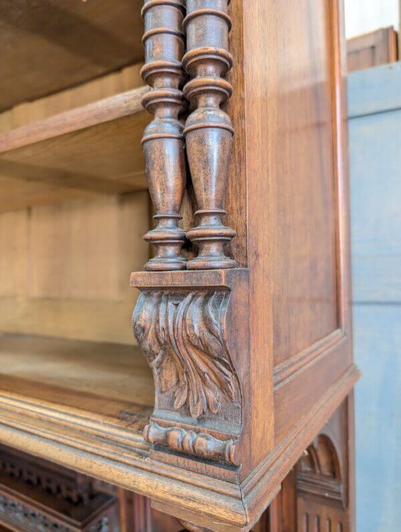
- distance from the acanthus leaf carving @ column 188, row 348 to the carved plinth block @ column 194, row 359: 12 mm
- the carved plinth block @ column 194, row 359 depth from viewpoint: 480 mm
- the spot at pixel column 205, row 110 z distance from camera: 473 mm
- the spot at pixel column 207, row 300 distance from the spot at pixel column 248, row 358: 68 mm
